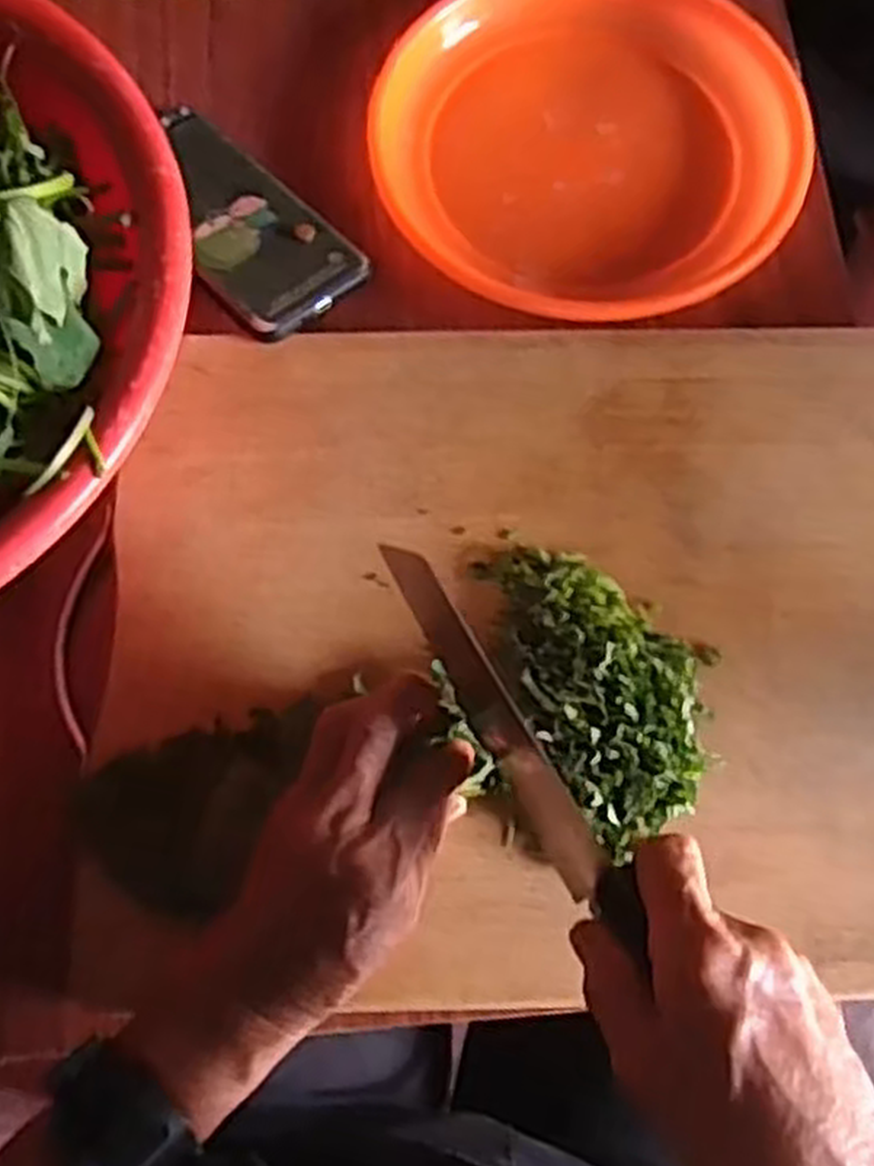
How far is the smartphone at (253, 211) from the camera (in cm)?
52.3
